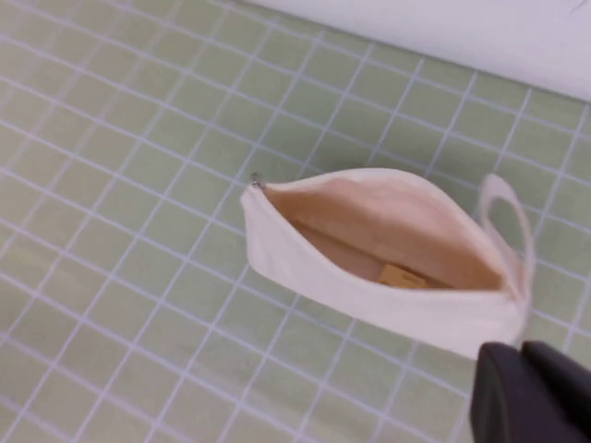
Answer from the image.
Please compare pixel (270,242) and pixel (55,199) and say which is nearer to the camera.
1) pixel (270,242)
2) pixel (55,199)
1
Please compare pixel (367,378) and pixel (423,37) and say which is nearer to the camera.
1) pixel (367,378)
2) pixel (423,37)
1
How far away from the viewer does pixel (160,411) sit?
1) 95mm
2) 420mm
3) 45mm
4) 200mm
2
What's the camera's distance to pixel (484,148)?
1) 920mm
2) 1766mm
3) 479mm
3
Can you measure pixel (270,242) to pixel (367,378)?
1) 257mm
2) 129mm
2
